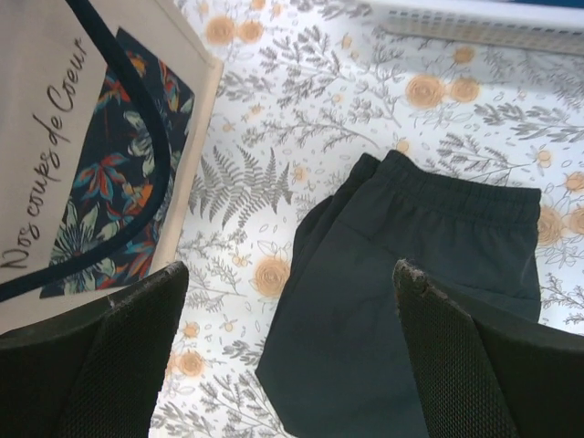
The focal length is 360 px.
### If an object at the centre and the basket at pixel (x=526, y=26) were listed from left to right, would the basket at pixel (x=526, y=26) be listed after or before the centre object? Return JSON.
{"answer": "after"}

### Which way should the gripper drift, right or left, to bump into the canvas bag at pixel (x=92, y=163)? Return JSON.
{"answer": "left"}

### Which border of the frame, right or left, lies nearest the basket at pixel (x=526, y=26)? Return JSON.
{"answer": "right"}

